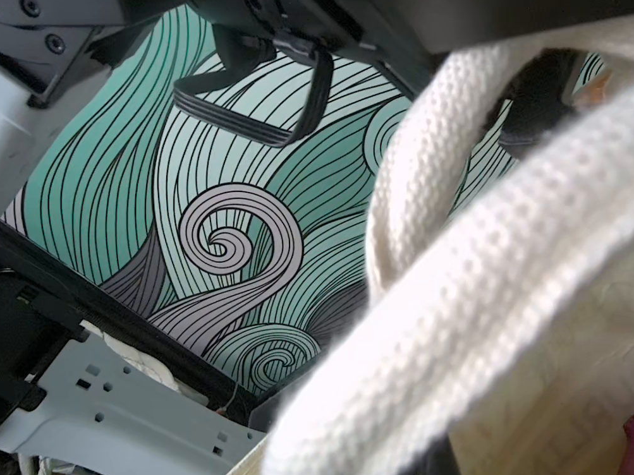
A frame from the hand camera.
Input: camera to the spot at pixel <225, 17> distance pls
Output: Around 15.4 centimeters
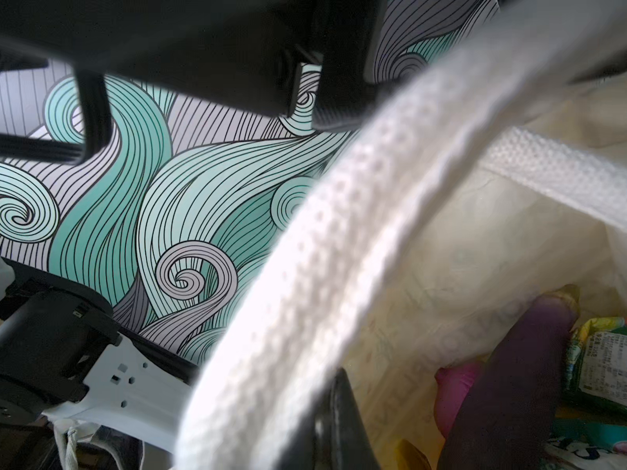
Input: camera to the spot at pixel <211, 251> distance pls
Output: Around 59.5 centimeters
